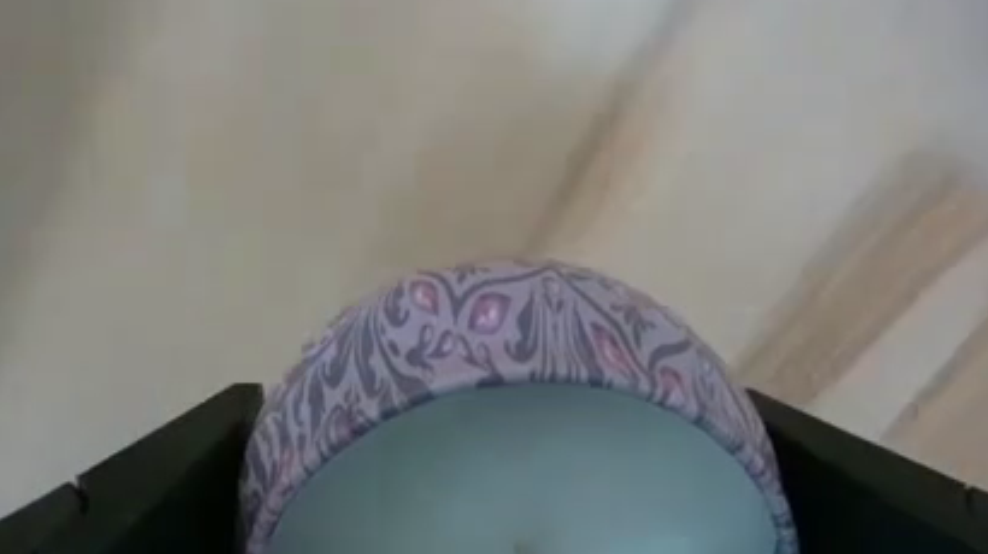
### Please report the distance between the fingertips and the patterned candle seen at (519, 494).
about 28 mm

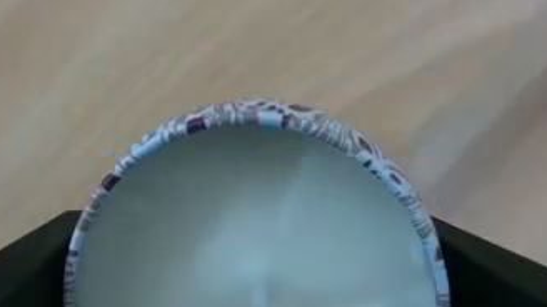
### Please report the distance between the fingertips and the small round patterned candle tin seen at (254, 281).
about 19 mm

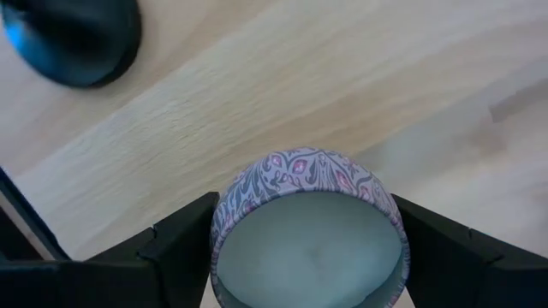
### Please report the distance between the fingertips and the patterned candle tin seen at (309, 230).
about 31 mm

